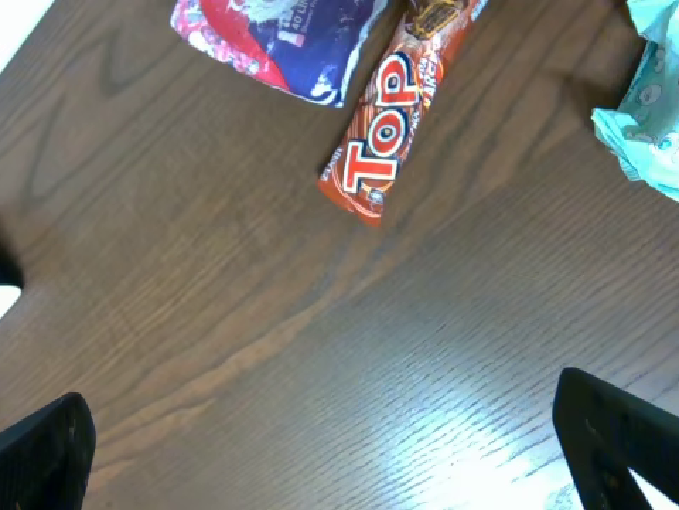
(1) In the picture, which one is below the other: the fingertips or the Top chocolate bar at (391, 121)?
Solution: the fingertips
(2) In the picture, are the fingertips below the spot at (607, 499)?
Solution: no
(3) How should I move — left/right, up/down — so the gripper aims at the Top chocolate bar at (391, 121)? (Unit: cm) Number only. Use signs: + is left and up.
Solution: [-5.1, +2.6]
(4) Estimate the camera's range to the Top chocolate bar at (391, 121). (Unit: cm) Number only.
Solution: 29.1
